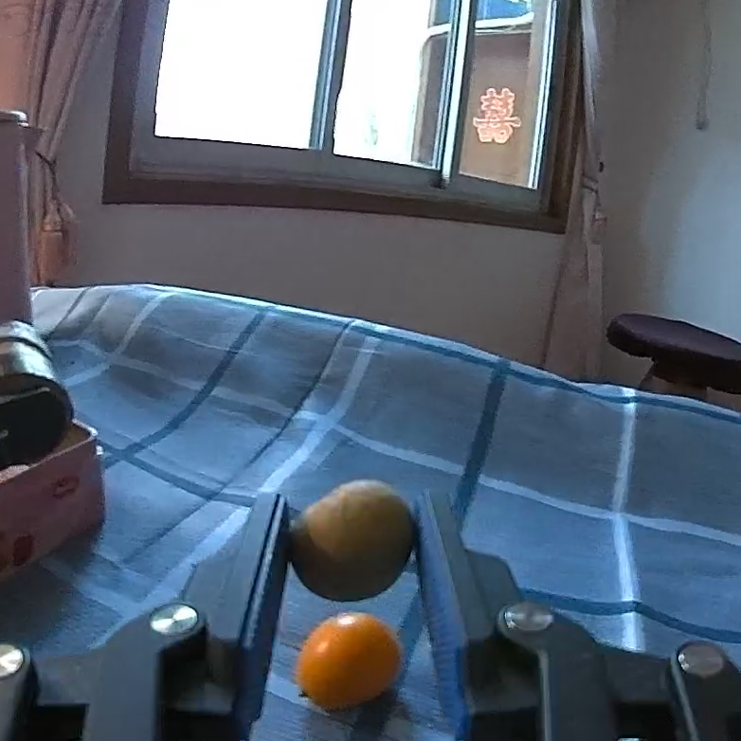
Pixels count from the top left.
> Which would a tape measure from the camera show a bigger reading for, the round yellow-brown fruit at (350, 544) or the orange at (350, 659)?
The orange
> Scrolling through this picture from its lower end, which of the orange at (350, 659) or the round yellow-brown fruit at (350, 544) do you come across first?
The orange
